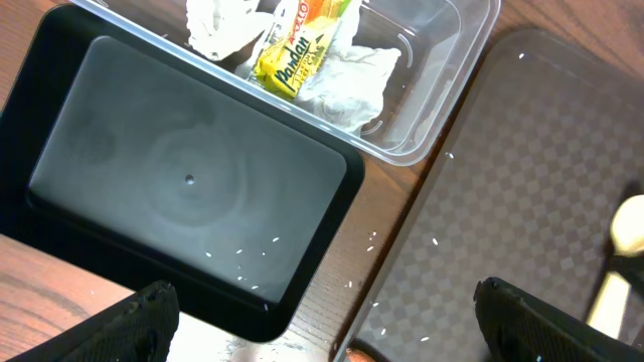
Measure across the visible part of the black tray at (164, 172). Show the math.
Actual size: about 27.7 cm
Opposite edges: (7, 103), (320, 260)
Size in the image = sqrt((320 - 7)^2 + (260 - 103)^2) = 350 px
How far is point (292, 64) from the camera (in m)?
0.272
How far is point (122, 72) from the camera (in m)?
0.285
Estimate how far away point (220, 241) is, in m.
0.305
